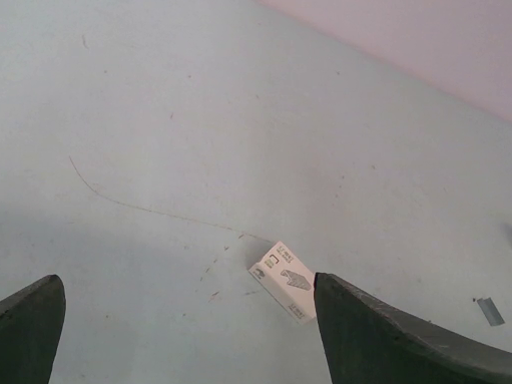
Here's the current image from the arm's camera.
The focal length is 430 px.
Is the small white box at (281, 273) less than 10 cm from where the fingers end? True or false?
false

